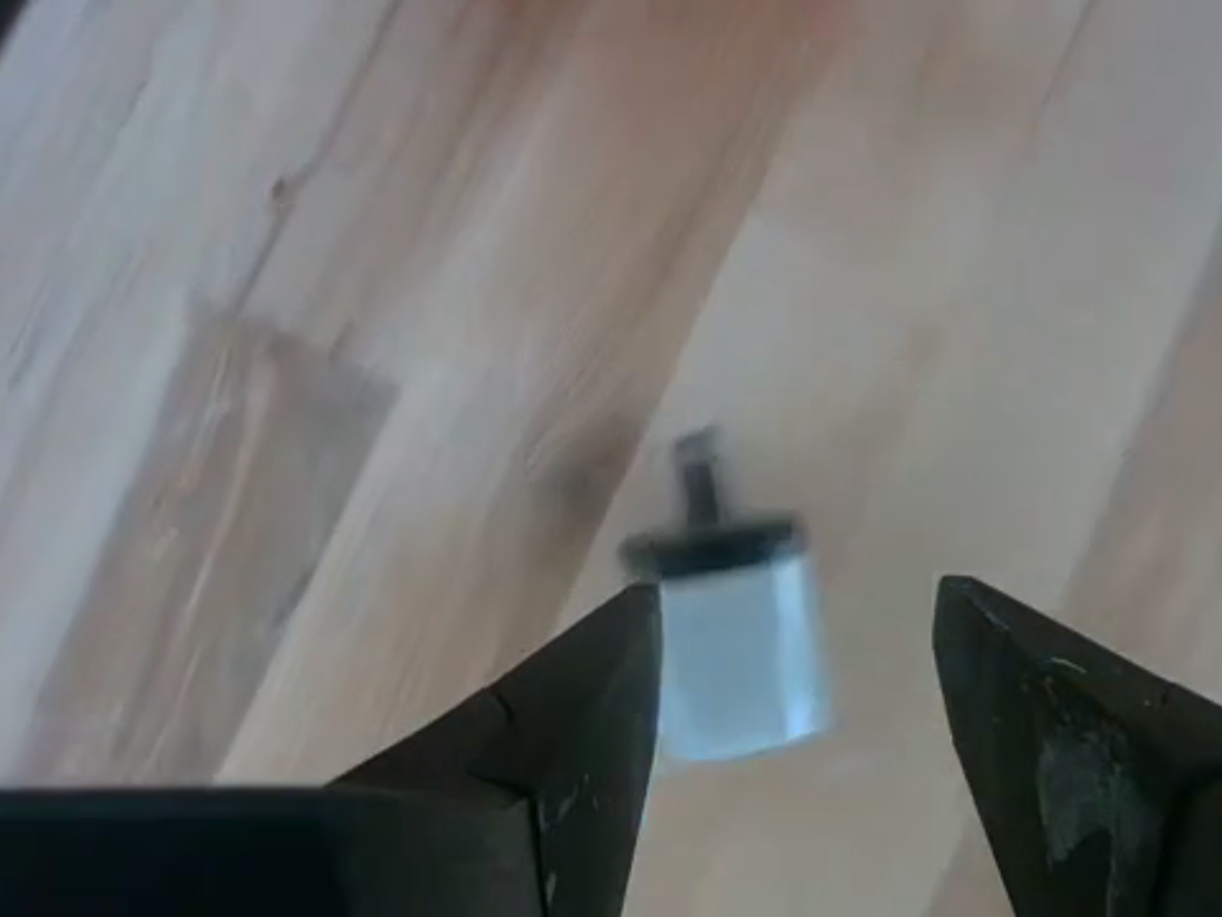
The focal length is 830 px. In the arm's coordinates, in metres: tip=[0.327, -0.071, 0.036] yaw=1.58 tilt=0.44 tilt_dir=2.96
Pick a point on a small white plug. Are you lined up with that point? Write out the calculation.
Small white plug: pixel (734, 655)
Going straight down, the gripper lands at: (789, 600)
Offset right in the picture ≈ -0.009 m
Offset up in the picture ≈ -0.009 m
Picture right, in the arm's axes = (cos(yaw), sin(yaw)) = (cos(1.58), sin(1.58)) = (-0.009, 1.000)
Picture up, in the arm's axes = (-sin(yaw), cos(yaw)) = (-1.000, -0.009)
Move = offset right × picture right + offset up × picture up = -0.009 × (-0.009, 1.000) + (-0.009) × (-1.000, -0.009) = (0.009, -0.009) m
Goal = tip + move = (0.327, -0.071) + (0.009, -0.009) = (0.336, -0.080) m
Distance to move = √(0.009² + (-0.009)²) = 0.013 m
Lined up (within 0.02 m)? 0.013 < 0.02, so yes
